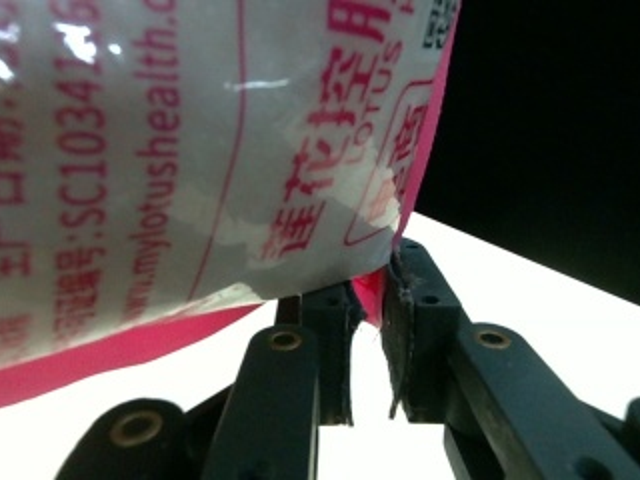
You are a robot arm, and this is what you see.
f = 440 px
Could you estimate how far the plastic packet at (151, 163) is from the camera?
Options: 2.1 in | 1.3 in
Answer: 2.1 in
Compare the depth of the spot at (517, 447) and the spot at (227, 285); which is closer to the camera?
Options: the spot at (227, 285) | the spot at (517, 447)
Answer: the spot at (517, 447)
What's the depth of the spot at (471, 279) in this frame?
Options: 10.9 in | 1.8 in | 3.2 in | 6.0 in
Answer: 10.9 in
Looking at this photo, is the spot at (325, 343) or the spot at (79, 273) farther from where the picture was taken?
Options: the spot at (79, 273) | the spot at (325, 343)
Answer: the spot at (325, 343)
